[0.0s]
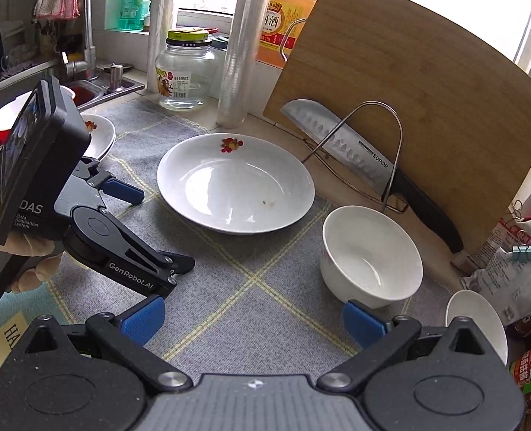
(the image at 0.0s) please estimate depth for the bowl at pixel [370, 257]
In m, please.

0.289

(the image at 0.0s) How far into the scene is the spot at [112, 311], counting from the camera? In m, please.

0.203

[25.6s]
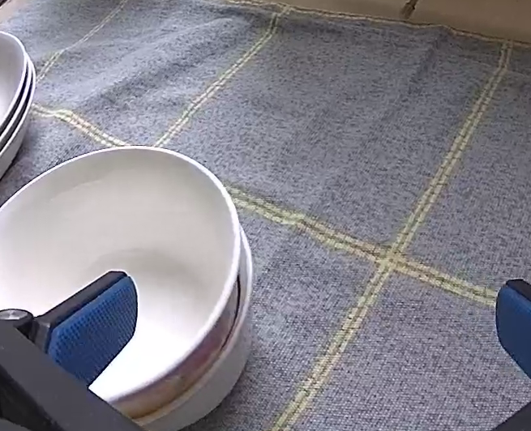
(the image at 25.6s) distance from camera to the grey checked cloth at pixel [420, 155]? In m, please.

0.295

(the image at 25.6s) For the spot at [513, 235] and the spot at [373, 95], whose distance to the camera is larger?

spot at [373, 95]

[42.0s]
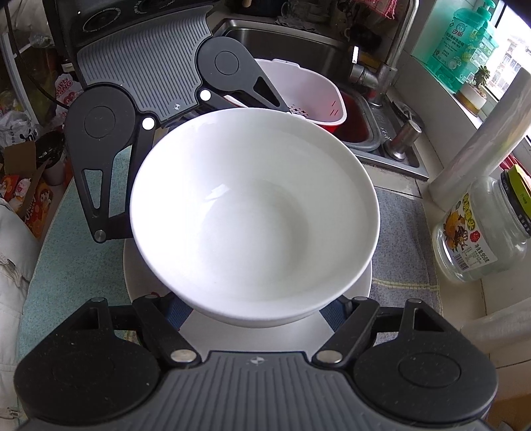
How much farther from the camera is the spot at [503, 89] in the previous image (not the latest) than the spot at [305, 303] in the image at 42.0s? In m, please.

0.227

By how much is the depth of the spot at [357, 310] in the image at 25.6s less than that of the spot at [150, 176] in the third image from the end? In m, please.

0.077

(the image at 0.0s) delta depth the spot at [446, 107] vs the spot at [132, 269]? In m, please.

0.110

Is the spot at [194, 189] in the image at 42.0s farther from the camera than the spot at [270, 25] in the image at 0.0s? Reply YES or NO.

NO

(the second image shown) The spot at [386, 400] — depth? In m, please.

0.226

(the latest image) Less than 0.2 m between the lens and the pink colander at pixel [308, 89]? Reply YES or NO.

NO

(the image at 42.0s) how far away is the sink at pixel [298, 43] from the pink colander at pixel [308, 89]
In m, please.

0.382

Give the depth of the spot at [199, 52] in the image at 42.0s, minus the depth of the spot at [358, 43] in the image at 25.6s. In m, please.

-0.240

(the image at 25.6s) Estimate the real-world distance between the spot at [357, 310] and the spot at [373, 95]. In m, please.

0.134

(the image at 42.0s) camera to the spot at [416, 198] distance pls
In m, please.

0.293

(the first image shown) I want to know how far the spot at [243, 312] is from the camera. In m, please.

0.234

